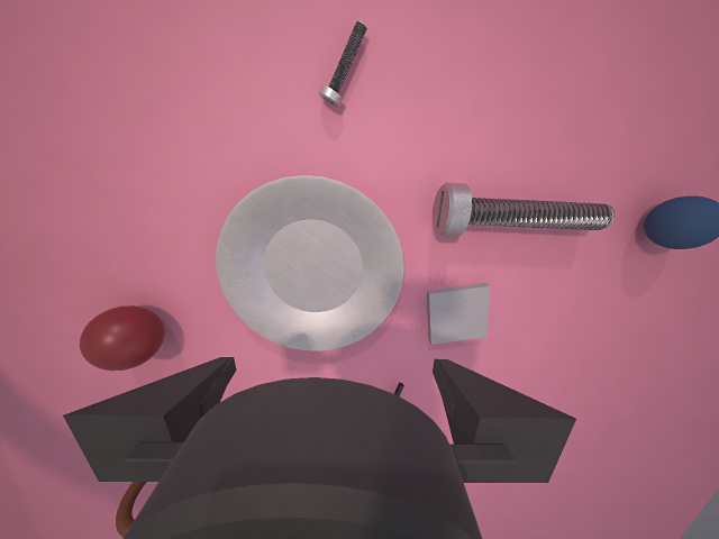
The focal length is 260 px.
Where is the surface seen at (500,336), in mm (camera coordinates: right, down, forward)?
(136, 65, 250)

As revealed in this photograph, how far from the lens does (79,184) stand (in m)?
0.191

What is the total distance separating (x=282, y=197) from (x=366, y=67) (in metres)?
0.103

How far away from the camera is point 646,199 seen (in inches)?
8.20

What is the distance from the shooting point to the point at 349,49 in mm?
160

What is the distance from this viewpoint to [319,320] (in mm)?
229

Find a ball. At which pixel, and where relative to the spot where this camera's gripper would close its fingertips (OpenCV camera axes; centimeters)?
[121, 338], offset (-16.1, 0.4, 6.1)

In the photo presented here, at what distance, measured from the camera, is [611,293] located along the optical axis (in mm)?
237

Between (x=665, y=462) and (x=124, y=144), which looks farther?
(x=665, y=462)

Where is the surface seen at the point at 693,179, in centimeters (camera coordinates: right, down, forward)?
(26.4, -7.1, 20.4)

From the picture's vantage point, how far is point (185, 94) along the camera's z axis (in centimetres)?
17.4

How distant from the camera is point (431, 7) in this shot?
162 millimetres

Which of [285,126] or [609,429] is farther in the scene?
[609,429]

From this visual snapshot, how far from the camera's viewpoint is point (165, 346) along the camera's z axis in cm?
24.2

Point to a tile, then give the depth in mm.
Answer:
(457, 312), 230 mm

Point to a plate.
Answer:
(309, 263)

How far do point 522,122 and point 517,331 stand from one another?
18.0 cm

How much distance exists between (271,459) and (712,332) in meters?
0.423

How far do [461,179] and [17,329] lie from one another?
404mm

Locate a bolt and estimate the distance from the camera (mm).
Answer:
(512,212), 181 mm

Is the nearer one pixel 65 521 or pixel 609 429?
pixel 609 429
